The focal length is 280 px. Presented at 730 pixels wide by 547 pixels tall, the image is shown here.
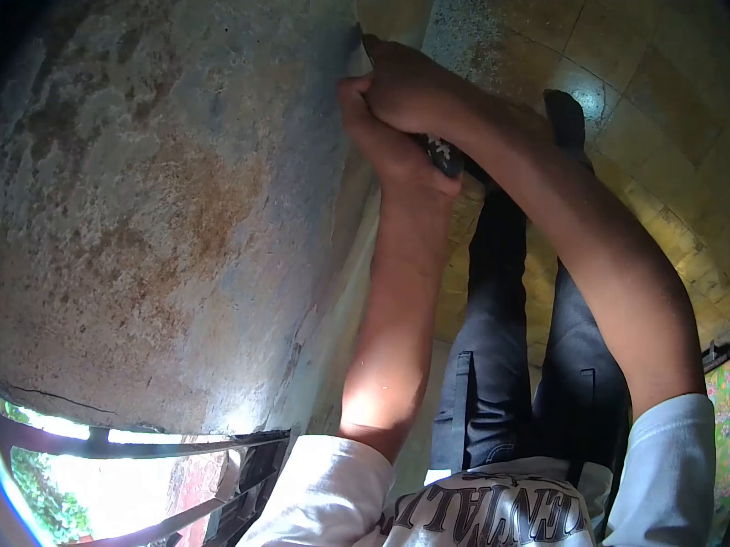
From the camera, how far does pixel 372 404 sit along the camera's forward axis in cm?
25.1

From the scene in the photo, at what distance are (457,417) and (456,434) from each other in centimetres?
3.0

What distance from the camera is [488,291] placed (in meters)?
0.526

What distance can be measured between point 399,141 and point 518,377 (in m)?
0.454

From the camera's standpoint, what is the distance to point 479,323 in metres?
0.492

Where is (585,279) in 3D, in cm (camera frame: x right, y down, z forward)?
(13.9, 0.3, 13.7)

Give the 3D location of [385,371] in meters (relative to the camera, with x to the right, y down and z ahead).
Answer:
(0.017, 0.088, 0.241)

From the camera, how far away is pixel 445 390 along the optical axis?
0.468m

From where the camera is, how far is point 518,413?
38.5 cm

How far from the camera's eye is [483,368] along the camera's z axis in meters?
0.445

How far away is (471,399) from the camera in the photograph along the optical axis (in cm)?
41.6

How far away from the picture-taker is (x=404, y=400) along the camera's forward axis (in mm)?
249

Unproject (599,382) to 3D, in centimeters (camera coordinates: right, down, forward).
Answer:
(33.4, 16.0, 27.6)

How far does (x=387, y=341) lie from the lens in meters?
0.233

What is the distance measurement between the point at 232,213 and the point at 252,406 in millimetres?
238
